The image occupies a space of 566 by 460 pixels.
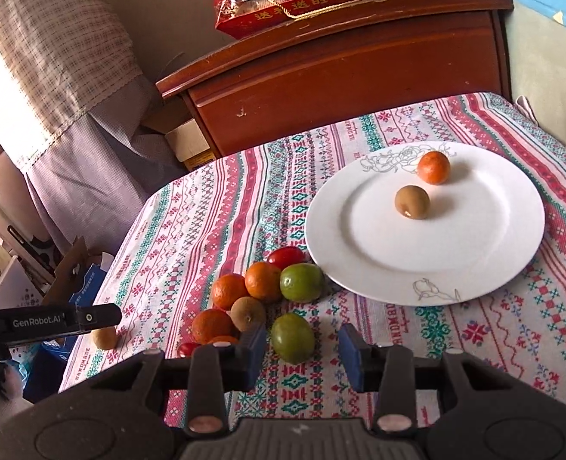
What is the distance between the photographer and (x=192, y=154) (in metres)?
0.622

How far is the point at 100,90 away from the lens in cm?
51.5

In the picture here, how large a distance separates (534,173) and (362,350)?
26.2 cm

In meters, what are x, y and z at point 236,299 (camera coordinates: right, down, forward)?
(-0.036, 0.053, 0.241)

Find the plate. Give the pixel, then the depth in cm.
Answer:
(498, 263), 17.8 cm

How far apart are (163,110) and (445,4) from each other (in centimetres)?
63.6

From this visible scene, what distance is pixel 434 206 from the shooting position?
0.250 m

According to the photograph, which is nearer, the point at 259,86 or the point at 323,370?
the point at 323,370

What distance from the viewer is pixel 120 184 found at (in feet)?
1.903

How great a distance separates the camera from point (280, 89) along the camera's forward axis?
15.83 inches

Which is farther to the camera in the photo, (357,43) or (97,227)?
(97,227)

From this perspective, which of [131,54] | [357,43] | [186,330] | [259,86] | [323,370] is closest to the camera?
[323,370]

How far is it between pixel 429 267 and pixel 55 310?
0.254m

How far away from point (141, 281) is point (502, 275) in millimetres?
349

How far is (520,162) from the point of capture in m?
0.249

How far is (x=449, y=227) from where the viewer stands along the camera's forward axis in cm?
22.7

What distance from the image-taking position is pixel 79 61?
0.468m

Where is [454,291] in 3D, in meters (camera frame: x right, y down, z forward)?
(0.106, 0.037, 0.176)
